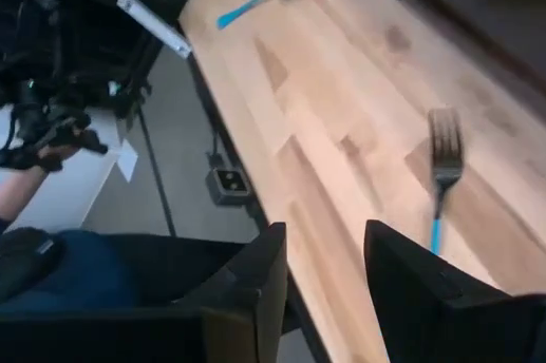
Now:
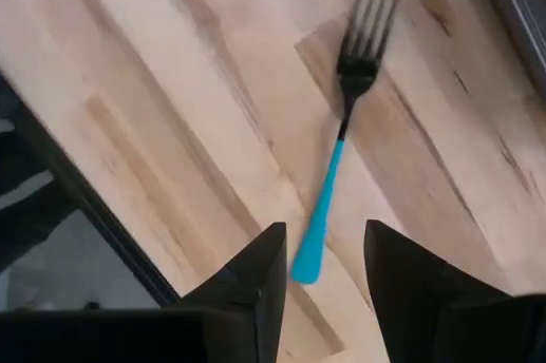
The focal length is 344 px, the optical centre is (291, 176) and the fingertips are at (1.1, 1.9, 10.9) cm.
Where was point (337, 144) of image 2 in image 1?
[435, 223]
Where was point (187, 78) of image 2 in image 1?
[341, 187]
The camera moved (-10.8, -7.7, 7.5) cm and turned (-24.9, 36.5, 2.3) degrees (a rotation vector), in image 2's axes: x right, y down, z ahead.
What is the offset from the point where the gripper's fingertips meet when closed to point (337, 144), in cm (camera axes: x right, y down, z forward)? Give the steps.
In image 1: (435, 223)
Lens distortion: small
Without the rotation = (435, 223) rotated by (24.9, -36.5, -2.3) degrees = (203, 65)
Parallax in x = 203 - 337 = -134 px
Pixels from centre = 203 - 291 = -88 px
Depth = (focal length × move right - pixels from centre × move ahead) / parallax = (344 × (-10.8) - (-88) × 7.5) / (-134) = (-3715.2 - (-660)) / (-134) = -3055.2 / (-134) = 22.8 cm
Right of the camera = (x - centre x) × depth / focal length = (337 - 291) × 22.8 / 344 = 3.0 cm
Down from the camera = (y - centre y) × depth / focal length = (144 - 176) × 22.8 / 344 = -2.1 cm
Offset = (right, down, depth) - fingertips = (3.0, -2.1, 22.8) - (1.1, 1.9, 10.9) = (1.9, -4.0, 11.9) cm
If I closed now, would that point be between the fingertips? no
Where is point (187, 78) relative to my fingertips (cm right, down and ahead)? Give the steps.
In image 1: (341, 187)
Lens distortion: small
Without the rotation = (341, 187) rotated by (24.9, -36.5, -2.3) degrees = (92, 17)
Parallax in x = 92 - 187 = -95 px
Pixels from centre = 92 - 291 = -199 px
Depth = (focal length × move right - pixels from centre × move ahead) / parallax = (344 × (-10.8) - (-199) × 7.5) / (-95) = (-3715.2 - (-1492.5)) / (-95) = -2222.7 / (-95) = 23.4 cm
Right of the camera = (x - centre x) × depth / focal length = (187 - 291) × 23.4 / 344 = -7.1 cm
Down from the camera = (y - centre y) × depth / focal length = (78 - 176) × 23.4 / 344 = -6.7 cm
Offset = (right, down, depth) - fingertips = (-7.1, -6.7, 23.4) - (1.1, 1.9, 10.9) = (-8.2, -8.6, 12.5) cm
If I closed now, would that point be between the fingertips? no
